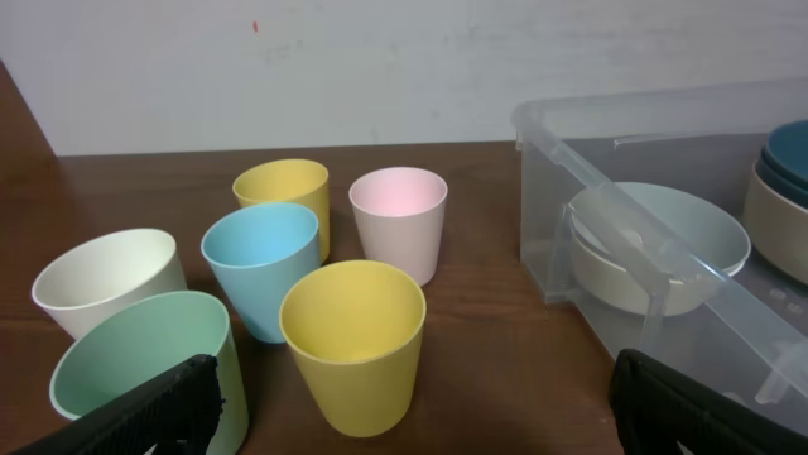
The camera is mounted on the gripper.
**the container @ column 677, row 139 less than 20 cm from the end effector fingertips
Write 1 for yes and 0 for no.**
0

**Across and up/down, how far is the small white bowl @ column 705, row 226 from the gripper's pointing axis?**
right by 22.2 cm, then down by 6.0 cm

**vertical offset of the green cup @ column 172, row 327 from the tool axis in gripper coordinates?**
down by 8.1 cm

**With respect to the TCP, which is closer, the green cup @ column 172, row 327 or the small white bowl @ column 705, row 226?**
the green cup

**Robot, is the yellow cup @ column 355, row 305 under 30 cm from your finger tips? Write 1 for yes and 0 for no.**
1

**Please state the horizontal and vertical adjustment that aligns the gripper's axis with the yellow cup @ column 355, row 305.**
left by 3.1 cm, then down by 8.1 cm

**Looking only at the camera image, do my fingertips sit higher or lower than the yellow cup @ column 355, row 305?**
lower

